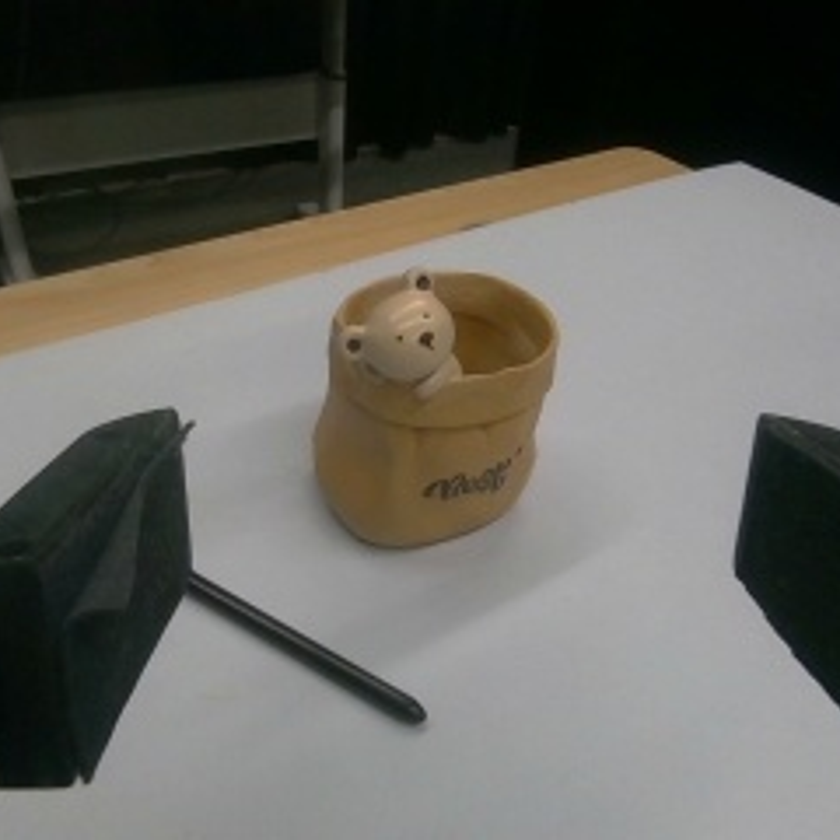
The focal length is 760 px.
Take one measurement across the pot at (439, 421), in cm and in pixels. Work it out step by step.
Actual size: about 10.5 cm
Edge pixels: (412, 548), (454, 271)
Apparent size = sqrt((454 - 412)^2 + (548 - 271)^2) = 280 px
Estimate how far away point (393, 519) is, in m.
0.265
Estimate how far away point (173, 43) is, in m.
1.585
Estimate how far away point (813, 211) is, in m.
0.555
